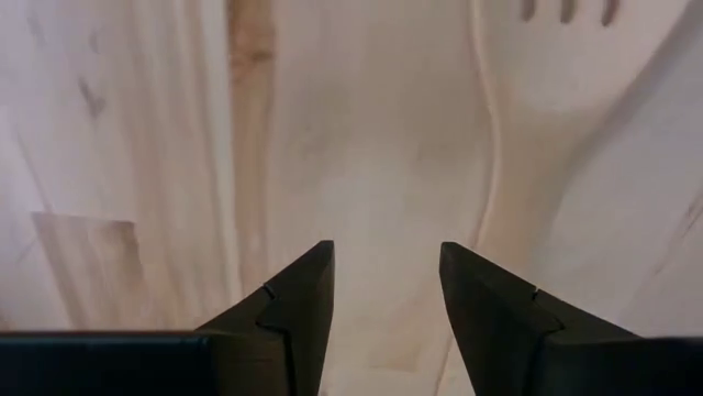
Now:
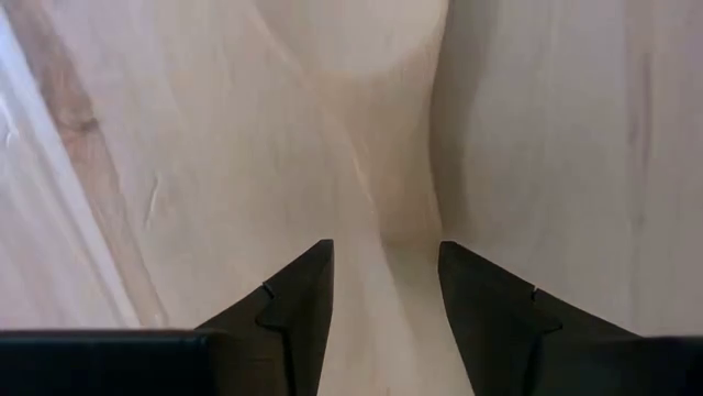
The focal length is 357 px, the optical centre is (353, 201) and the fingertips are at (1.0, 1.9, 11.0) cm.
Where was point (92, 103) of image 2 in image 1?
[275, 35]
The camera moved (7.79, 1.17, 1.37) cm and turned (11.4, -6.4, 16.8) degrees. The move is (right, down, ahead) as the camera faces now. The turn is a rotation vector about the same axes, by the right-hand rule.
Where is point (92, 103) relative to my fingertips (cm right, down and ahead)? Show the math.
Same point in image 1: (275, 35)
Lens distortion: small
With the camera's turn undone = (275, 35) rotated by (-11.4, 6.4, -16.8) degrees = (288, 138)
Parallax in x = 288 - 92 = 196 px
Pixels from centre = 288 - 353 = -65 px
Depth = (focal length · move right - pixels from centre · move ahead) / parallax = (357 · 7.79 - (-65) · 1.37) / 196 = (2781.03 - (-89.05)) / 196 = 2870.08 / 196 = 14.6 cm
Right of the camera = (x - centre x) · depth / focal length = (92 - 353) · 14.6 / 357 = -10.7 cm
Down from the camera = (y - centre y) · depth / focal length = (103 - 201) · 14.6 / 357 = -4.0 cm
From the fingertips = (right, down, depth) - fingertips = (-10.7, -4.0, 14.6) - (1.0, 1.9, 11.0) = (-11.7, -5.9, 3.6) cm
Would the fingertips close on that exact spot? no
